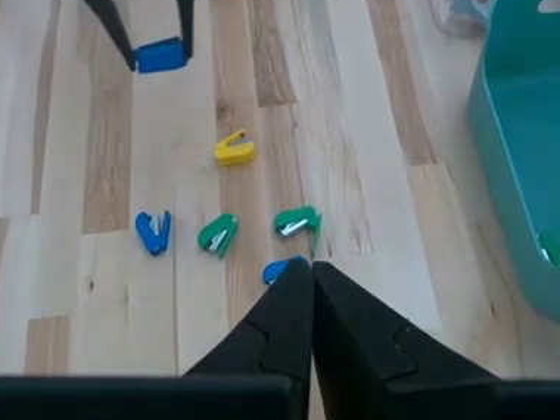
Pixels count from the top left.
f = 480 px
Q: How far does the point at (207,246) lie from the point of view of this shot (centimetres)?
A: 42.2 centimetres
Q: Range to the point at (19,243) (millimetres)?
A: 441 millimetres
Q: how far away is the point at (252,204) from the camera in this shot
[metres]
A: 0.445 metres
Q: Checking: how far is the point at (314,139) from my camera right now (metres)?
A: 0.467 metres
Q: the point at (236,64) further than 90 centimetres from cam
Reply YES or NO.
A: NO
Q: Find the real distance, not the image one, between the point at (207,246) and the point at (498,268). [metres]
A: 0.252 metres
